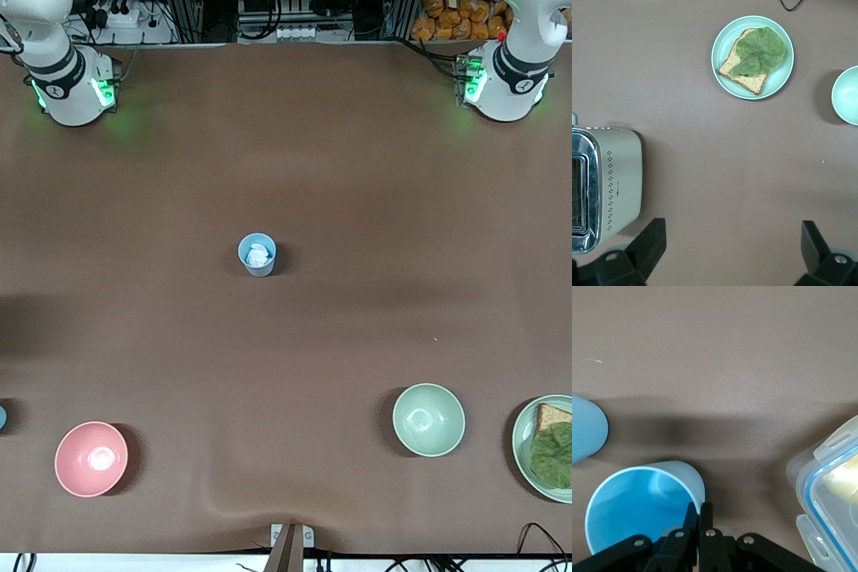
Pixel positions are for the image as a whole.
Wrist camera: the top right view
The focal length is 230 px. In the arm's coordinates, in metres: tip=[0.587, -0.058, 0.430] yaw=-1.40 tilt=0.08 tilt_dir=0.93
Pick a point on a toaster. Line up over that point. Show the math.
Toaster: pixel (597, 184)
Spot straight below the gripper: (754, 164)
Error right in the picture ≈ -0.294 m
Error up in the picture ≈ -0.015 m
Picture right, in the arm's axes = (cos(yaw), sin(yaw)) = (cos(-1.40), sin(-1.40)) = (0.170, -0.985)
Picture up, in the arm's axes = (-sin(yaw), cos(yaw)) = (0.985, 0.170)
Move = error right * picture right + error up * picture up = -0.294 * (0.170, -0.985) + (-0.015) * (0.985, 0.170) = (-0.065, 0.287) m
New position = tip + move = (0.587, -0.058) + (-0.065, 0.287) = (0.522, 0.229) m
Length of the move = sqrt((-0.065)^2 + 0.287^2) = 0.294 m
Lined up to begin with (within 0.02 m)? 0.294 >= 0.02, so no
